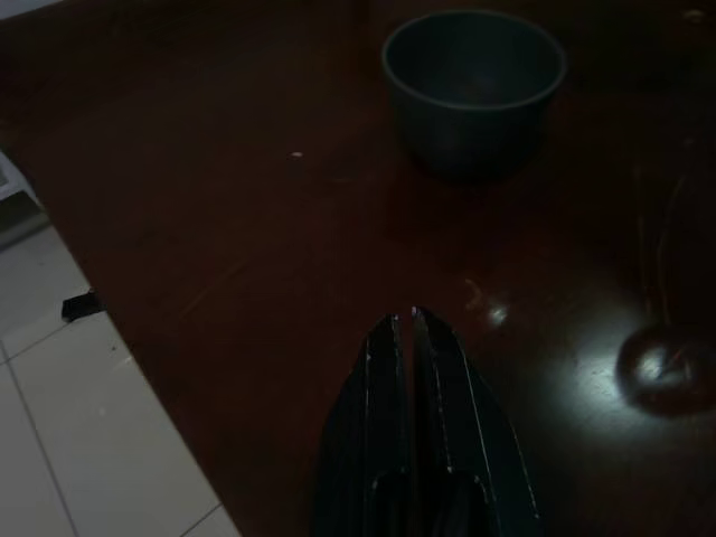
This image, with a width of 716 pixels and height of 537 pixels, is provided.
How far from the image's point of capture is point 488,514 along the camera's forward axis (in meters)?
0.065

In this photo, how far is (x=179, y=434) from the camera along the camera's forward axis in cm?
20.7

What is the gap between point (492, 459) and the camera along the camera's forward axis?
0.068 m

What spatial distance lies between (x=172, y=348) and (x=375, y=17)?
0.339 meters

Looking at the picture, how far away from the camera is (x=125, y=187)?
30.4 cm

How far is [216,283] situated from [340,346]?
80mm

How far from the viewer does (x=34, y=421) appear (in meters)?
0.908

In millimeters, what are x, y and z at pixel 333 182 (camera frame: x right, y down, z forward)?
(-18, -53, 292)

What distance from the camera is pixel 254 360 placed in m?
0.224

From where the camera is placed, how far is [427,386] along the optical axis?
0.084 metres

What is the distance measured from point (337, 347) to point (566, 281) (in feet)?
0.401

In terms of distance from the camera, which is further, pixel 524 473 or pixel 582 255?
pixel 582 255

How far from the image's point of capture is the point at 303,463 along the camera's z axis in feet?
0.642

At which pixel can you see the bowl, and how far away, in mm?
(472, 79), 293 mm

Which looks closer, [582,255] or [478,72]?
[582,255]

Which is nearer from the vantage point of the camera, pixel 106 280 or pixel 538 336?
pixel 538 336

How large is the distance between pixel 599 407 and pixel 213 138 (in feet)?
0.950

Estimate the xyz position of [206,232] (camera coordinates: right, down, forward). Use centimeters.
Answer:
(-9.3, -2.1, 27.6)
